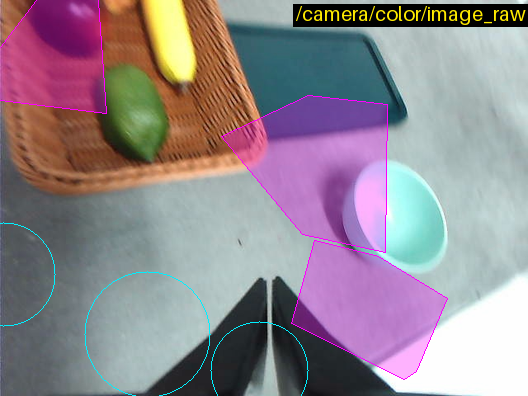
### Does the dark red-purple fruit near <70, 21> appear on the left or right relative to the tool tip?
left

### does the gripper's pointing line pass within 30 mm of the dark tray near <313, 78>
no

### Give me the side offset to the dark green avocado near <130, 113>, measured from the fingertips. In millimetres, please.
left 113

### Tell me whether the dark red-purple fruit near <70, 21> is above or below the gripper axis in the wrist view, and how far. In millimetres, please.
up 100

